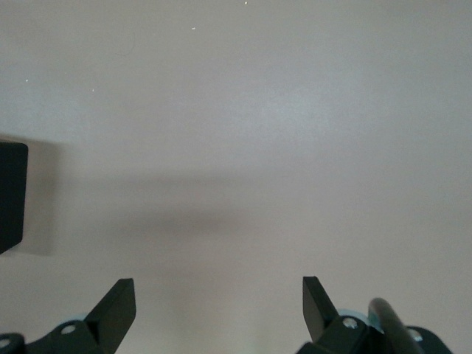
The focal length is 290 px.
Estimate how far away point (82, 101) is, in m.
0.59
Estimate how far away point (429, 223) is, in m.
0.61
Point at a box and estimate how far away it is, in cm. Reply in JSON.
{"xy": [11, 195], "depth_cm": 57.1}
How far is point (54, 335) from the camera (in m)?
0.10
